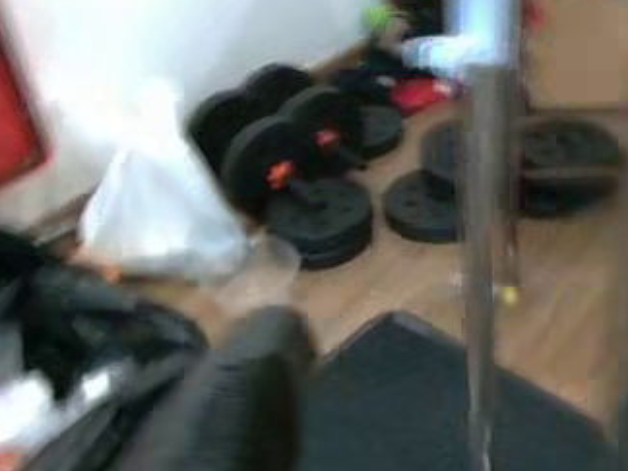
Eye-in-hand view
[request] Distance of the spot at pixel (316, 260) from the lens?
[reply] Depth: 1.28 m.
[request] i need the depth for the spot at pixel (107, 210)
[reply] The spot at pixel (107, 210) sits about 1.28 m away.
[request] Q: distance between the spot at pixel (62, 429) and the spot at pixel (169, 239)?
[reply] Estimated: 0.46 m.
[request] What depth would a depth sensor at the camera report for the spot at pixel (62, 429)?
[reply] I'd say 0.86 m.
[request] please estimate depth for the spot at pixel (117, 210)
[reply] About 1.28 m.
